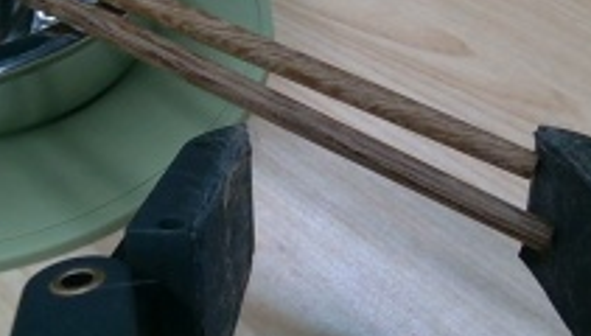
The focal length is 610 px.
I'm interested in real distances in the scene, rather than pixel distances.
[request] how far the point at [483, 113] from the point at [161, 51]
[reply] They're about 104 mm apart.
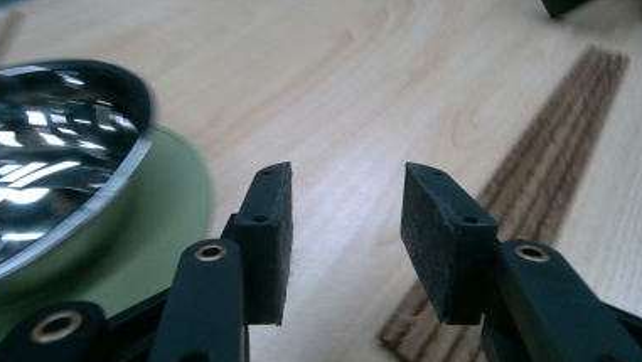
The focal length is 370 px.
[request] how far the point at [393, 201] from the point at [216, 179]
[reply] They're about 91 mm apart.
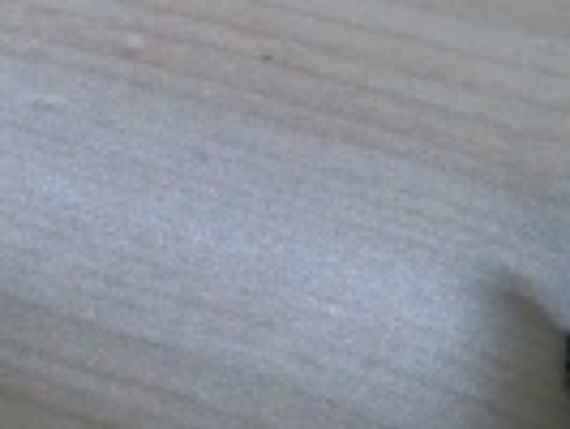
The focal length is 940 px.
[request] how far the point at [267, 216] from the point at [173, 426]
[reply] They're about 27 mm apart.
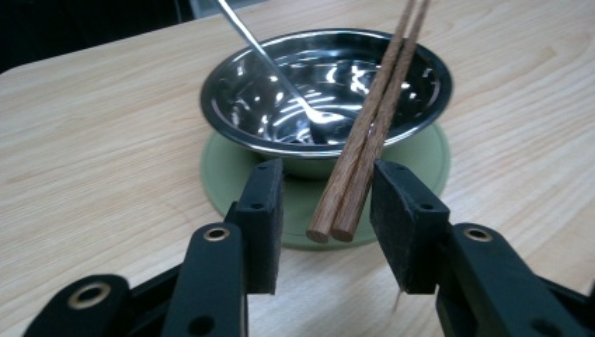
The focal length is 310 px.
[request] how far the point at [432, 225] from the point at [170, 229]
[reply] They're about 143 mm apart.
